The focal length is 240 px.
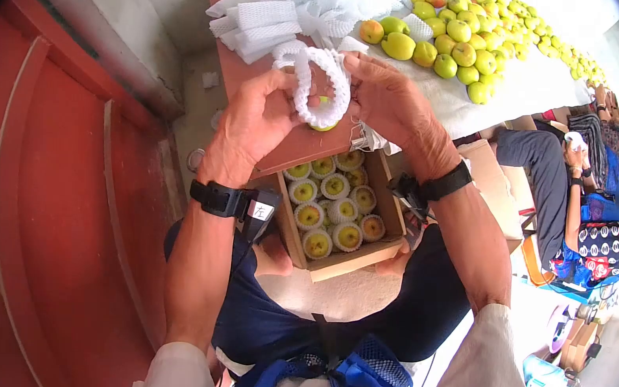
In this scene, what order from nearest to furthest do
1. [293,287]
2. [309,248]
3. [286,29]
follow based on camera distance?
[286,29], [309,248], [293,287]

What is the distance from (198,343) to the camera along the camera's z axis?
25.2 cm

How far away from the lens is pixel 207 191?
0.251m

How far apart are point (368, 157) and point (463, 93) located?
1.133ft

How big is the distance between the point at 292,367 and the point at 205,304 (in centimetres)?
15.6

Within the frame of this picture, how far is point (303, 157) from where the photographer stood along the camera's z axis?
17.24 inches

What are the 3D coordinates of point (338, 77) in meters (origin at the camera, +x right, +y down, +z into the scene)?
(0.030, -0.121, 0.229)

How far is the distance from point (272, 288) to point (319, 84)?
0.718 m

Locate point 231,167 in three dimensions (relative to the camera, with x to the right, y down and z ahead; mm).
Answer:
(-86, -29, 256)

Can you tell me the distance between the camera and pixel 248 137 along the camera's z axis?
25.4 centimetres

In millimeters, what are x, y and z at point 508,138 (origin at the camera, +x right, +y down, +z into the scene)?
(684, -200, 603)

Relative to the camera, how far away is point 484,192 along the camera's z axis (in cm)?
73.7

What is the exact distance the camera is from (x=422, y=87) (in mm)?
470

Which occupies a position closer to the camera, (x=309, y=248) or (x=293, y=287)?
(x=309, y=248)

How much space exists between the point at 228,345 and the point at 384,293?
24.17 inches

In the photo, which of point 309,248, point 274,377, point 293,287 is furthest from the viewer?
point 293,287

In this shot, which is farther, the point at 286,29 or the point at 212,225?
the point at 286,29

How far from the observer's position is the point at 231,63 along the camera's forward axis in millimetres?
463

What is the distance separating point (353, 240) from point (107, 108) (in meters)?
0.764

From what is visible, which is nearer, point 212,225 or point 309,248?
point 212,225

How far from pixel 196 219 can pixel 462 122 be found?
562 millimetres

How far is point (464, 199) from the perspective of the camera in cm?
24.9

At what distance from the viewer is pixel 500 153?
25.62 inches
